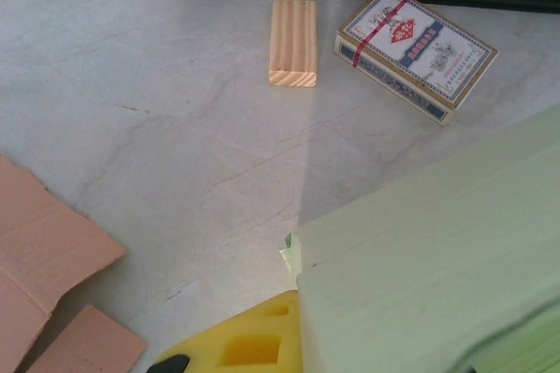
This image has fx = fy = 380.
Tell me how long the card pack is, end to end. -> 8.7 cm
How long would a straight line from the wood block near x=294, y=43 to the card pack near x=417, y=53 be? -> 7.7 cm
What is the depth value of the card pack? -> 23.8 cm
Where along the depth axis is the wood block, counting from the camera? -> 24.0 cm
